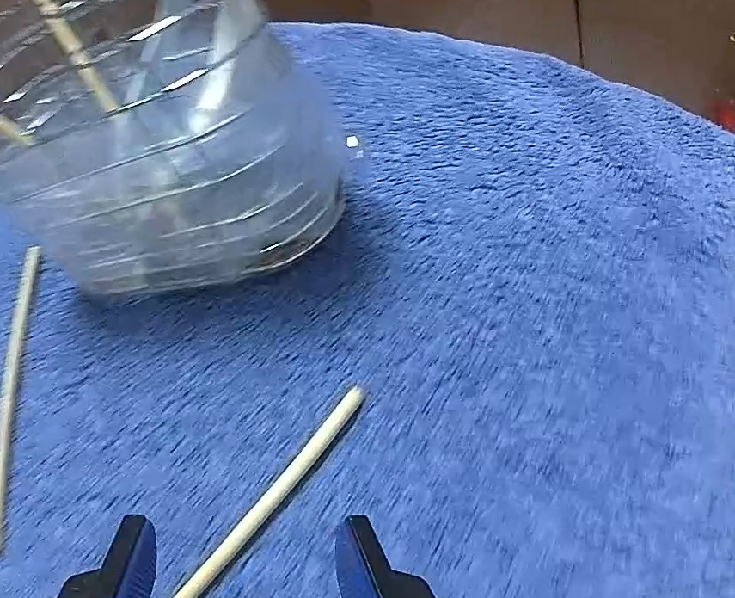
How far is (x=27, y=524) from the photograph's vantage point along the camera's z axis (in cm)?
17.0

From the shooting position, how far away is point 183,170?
0.579 ft

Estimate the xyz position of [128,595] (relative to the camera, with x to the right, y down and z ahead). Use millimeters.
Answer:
(-41, 53, 77)

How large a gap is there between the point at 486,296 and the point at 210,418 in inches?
4.49

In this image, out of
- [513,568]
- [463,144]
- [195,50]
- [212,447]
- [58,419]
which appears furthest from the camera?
[463,144]

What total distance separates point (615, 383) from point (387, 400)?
81 mm

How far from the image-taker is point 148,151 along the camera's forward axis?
0.558 feet

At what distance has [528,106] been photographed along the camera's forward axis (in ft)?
0.89

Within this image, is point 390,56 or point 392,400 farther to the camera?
point 390,56

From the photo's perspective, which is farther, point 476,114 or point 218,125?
point 476,114

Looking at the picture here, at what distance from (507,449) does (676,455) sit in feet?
0.19

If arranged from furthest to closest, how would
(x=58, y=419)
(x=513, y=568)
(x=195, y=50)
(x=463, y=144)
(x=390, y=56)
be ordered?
(x=390, y=56) > (x=463, y=144) > (x=58, y=419) > (x=195, y=50) > (x=513, y=568)

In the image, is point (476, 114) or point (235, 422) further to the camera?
point (476, 114)

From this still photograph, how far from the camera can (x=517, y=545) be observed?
0.459 feet

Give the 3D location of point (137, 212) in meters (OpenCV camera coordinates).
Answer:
(-0.086, -0.036, 0.189)

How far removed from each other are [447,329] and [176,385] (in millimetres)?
109

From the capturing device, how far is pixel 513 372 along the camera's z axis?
17.7 centimetres

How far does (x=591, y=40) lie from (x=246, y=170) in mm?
931

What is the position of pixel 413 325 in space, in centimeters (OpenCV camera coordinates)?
(1.7, 1.0, 19.6)

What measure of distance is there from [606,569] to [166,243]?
0.644ft

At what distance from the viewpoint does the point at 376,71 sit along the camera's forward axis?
1.072 feet

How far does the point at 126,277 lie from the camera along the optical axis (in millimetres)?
221

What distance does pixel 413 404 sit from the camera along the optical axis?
17.6cm
